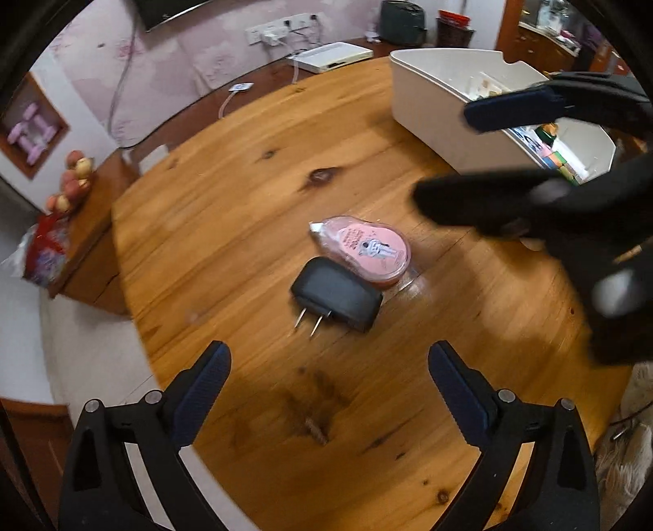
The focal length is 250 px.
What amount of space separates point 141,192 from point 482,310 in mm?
394

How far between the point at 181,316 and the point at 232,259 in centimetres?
6.7

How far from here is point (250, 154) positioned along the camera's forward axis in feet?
0.806

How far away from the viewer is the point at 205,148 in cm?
26.0

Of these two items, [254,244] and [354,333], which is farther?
[254,244]

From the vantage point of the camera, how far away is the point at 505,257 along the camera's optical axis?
0.183 metres

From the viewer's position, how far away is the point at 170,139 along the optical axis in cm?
73.4

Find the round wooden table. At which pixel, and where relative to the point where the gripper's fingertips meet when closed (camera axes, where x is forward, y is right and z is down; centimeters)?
[228, 228], offset (8.2, -8.9, -7.5)

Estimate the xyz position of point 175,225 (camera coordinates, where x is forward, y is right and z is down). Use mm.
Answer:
(221, -156, -49)

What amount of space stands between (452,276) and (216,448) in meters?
0.232

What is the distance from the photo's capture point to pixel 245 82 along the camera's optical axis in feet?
2.709

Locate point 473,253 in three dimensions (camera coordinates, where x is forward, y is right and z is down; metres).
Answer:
(0.187, 0.123, -0.017)

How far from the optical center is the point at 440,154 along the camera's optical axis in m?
0.215

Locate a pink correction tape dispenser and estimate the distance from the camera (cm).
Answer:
(367, 249), 17.6 cm

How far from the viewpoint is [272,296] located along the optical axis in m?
0.188

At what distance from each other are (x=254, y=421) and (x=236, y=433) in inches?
0.75

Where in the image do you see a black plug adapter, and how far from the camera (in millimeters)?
(336, 300), 159 millimeters

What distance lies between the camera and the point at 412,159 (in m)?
0.226

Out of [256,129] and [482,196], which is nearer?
[482,196]

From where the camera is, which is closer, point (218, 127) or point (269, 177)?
point (269, 177)
